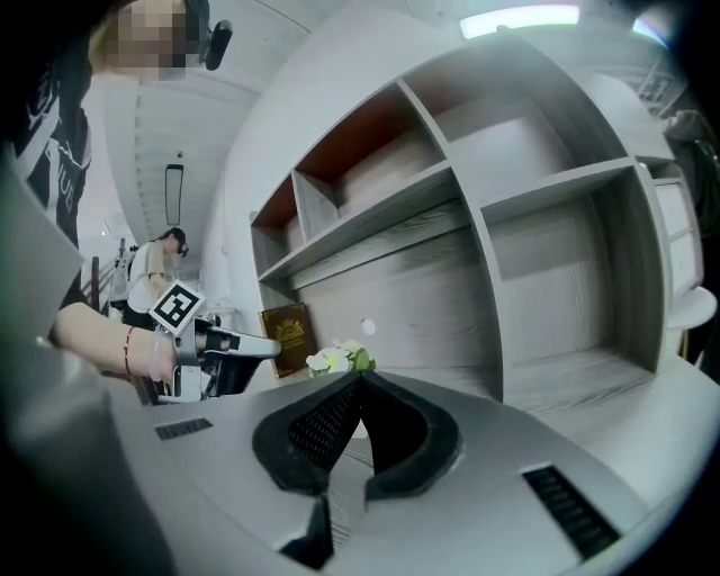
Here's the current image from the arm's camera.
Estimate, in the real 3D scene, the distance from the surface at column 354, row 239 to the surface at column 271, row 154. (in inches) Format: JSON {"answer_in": 31.5}
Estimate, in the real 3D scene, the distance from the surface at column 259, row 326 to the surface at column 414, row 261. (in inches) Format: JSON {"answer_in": 39.7}
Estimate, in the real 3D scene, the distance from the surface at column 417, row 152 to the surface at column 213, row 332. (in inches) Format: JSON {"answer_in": 19.6}
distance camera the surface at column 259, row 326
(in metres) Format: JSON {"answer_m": 0.954}
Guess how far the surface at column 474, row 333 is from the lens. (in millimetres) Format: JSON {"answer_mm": 295}
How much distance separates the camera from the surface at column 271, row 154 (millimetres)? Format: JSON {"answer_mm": 695}
